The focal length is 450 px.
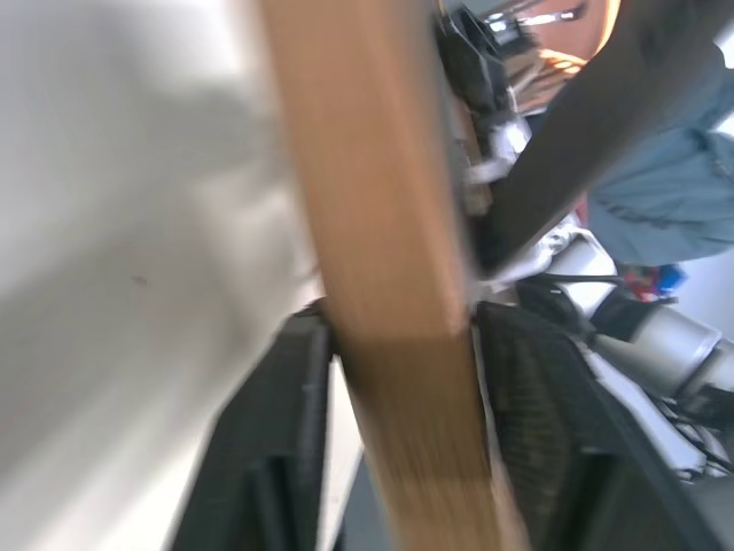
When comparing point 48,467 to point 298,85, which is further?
point 48,467

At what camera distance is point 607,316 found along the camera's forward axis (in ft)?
1.069

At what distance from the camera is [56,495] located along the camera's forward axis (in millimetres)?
105

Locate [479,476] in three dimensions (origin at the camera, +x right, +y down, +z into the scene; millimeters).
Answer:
(22, 38, 87)

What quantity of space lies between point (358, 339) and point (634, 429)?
4.4 centimetres

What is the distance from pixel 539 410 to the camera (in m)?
0.065

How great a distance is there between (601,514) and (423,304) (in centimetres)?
3.9

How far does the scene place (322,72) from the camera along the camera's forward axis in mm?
72

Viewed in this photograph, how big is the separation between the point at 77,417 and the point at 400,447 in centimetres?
8.4

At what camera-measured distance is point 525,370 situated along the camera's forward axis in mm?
69

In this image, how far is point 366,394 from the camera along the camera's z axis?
8.6 cm

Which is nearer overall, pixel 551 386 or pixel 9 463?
pixel 551 386

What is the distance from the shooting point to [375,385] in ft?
0.276

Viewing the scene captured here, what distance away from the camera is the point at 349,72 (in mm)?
71

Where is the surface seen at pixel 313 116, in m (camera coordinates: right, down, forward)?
(-0.009, -0.026, 0.074)

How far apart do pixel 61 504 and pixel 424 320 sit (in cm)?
9.9

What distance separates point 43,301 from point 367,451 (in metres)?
0.087

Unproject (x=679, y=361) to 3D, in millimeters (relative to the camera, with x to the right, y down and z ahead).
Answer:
(214, 57, 306)

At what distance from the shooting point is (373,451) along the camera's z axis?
9.2 centimetres

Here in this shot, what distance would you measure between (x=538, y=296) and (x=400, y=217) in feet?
0.798

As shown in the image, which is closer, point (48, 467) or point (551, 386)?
point (551, 386)
